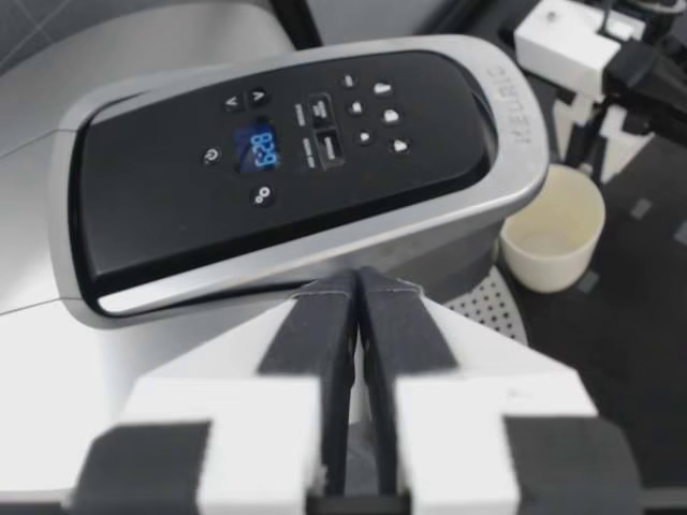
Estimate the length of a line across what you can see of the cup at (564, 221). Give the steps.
Real span: about 9.4 cm
Edges: (517, 279), (595, 185)
Apparent span = sqrt((595 - 517)^2 + (279 - 185)^2) = 122 px
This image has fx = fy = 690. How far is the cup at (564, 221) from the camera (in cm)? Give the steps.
Depth = focal length * real span / apparent span = 690 * 9.4 / 122 = 53.2 cm
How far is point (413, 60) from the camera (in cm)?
30.5
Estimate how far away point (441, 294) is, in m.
0.336
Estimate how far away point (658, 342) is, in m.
0.516
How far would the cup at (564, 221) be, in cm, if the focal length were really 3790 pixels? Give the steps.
Depth = focal length * real span / apparent span = 3790 * 9.4 / 122 = 292.0 cm
